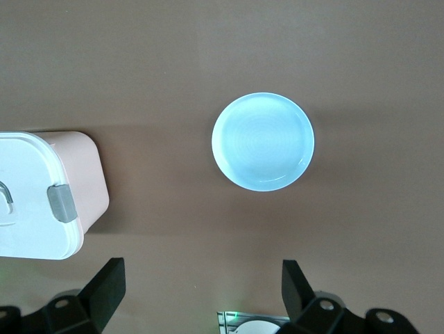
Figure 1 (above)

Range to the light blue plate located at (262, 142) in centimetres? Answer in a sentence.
The light blue plate located at (262, 142) has a depth from the camera of 49.9 cm.
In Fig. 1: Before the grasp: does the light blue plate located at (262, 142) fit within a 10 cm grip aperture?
No
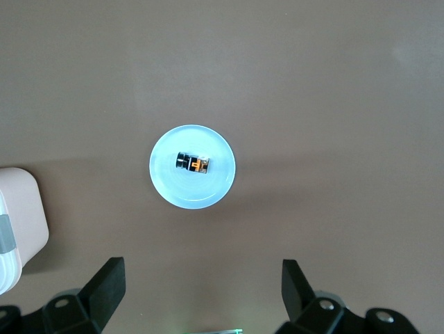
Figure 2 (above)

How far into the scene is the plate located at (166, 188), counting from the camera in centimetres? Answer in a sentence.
The plate located at (166, 188) appears at a camera distance of 59.5 cm.
